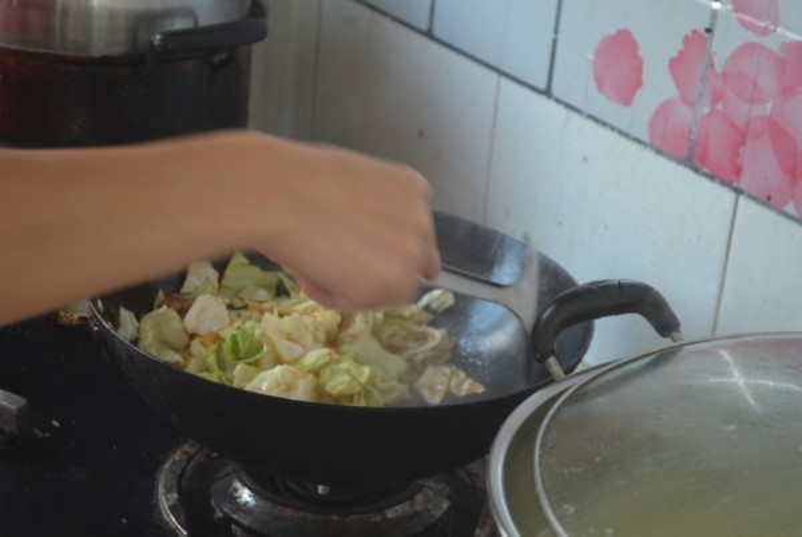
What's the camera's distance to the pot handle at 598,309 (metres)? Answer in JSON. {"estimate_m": 1.361}
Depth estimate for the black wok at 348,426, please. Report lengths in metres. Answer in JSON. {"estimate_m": 1.342}
